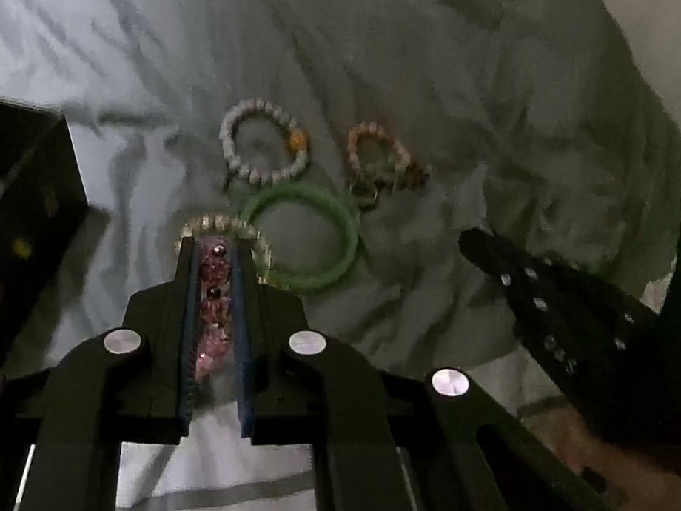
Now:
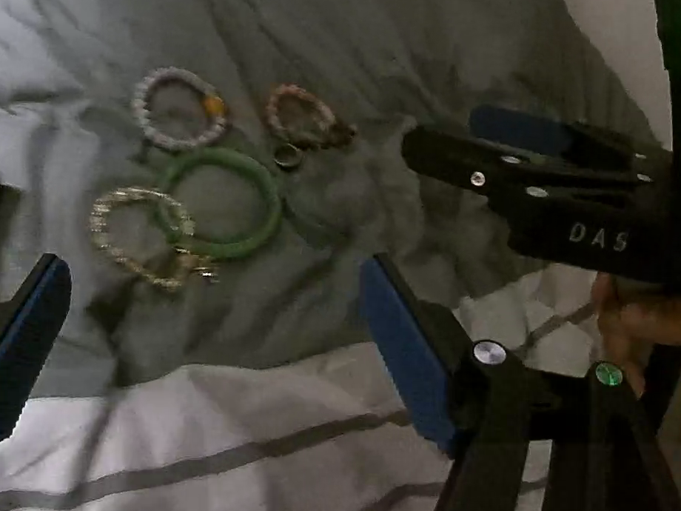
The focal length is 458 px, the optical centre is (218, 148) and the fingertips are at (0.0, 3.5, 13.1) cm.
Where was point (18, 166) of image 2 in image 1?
[105, 187]
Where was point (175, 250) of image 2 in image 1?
[255, 280]
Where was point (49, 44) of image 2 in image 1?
[136, 68]
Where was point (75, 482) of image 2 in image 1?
[139, 497]
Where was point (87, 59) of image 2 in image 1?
[174, 86]
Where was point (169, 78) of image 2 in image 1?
[255, 110]
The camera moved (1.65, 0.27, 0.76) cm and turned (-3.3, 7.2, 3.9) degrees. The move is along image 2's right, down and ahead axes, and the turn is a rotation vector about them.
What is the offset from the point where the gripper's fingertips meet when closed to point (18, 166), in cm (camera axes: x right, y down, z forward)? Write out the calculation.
Match in image 1: (105, 187)
Lens distortion: too large to triangulate
Estimated depth ≈ 23.7 cm
Right of the camera ≈ -11.0 cm
Down from the camera ≈ 1.0 cm
From the fingertips = (right, down, depth) - fingertips = (-11.0, 1.0, 23.7) - (0.0, 3.5, 13.1) = (-11.0, -2.5, 10.6) cm
Would closing now pinch that exact spot? no
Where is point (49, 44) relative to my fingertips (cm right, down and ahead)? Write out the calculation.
Match in image 1: (136, 68)
Lens distortion: too large to triangulate
Estimated depth ≈ 29.4 cm
Right of the camera ≈ -11.6 cm
Down from the camera ≈ -7.1 cm
From the fingertips = (right, down, depth) - fingertips = (-11.6, -7.1, 29.4) - (0.0, 3.5, 13.1) = (-11.6, -10.6, 16.3) cm
Would closing now pinch that exact spot? no
